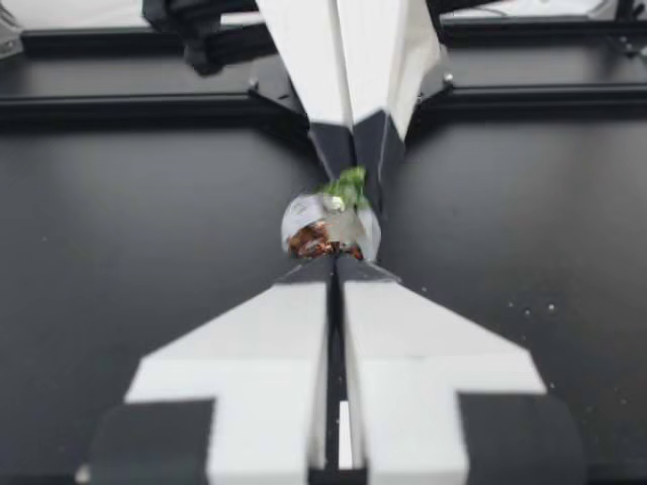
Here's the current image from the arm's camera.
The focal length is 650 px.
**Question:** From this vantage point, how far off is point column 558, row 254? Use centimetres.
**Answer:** 46.5 cm.

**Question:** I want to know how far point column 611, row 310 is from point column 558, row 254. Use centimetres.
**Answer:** 6.0 cm.

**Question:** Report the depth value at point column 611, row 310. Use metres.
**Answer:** 0.422 m.

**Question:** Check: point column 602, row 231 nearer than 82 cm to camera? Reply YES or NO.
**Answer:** YES.

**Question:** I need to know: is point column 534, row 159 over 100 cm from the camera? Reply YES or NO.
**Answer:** NO.

